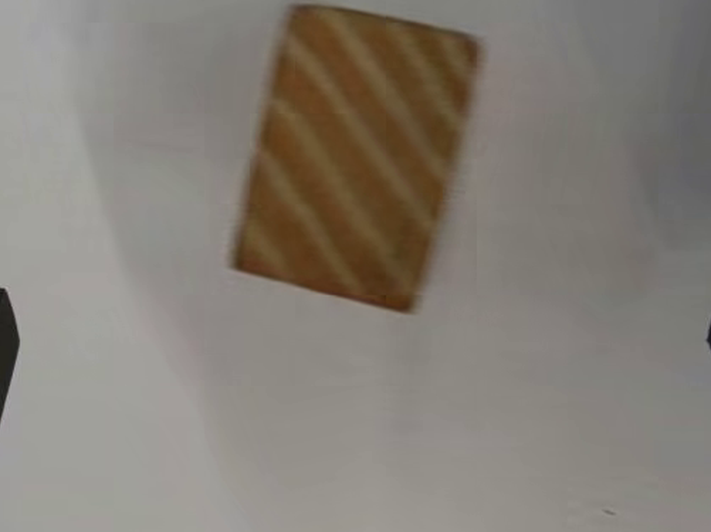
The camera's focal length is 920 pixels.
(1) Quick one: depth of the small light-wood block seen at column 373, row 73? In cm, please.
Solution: 11.5 cm.
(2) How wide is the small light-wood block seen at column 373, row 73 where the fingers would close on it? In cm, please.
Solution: Around 2.5 cm across.
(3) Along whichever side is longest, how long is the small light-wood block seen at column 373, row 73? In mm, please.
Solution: It measures roughly 35 mm.
